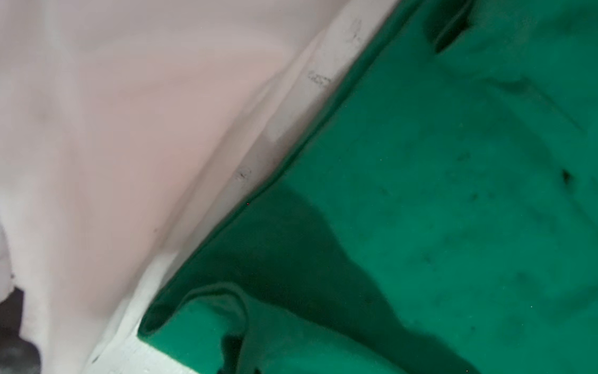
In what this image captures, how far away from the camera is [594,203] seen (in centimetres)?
15.4

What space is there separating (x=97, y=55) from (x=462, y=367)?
18.3cm

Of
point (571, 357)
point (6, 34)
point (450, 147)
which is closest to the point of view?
point (6, 34)

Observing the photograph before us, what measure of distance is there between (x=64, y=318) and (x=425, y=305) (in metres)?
0.132

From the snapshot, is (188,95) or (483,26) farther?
(483,26)

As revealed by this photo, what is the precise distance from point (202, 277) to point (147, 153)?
0.067 metres

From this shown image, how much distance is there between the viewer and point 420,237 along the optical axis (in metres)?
0.142

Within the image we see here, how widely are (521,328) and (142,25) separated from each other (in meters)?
0.184

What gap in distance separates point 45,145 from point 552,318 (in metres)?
0.202

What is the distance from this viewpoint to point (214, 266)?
12.7cm

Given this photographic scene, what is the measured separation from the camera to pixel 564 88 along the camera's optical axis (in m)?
0.131

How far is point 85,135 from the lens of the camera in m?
0.074

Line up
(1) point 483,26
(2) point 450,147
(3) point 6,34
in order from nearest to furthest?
(3) point 6,34 < (1) point 483,26 < (2) point 450,147

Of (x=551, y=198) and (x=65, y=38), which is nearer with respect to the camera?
(x=65, y=38)

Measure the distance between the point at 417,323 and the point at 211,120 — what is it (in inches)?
4.91

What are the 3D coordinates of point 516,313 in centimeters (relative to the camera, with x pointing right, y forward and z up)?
(8.8, 16.8, -4.9)

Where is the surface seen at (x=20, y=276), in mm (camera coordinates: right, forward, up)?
(-72, 80, -22)

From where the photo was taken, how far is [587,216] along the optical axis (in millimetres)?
157

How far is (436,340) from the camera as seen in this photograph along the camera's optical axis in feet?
0.534

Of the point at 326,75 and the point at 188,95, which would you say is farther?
the point at 326,75

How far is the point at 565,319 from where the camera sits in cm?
17.6

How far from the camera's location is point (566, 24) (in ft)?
0.413

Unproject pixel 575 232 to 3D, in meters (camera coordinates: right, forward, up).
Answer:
(0.103, 0.159, -0.016)
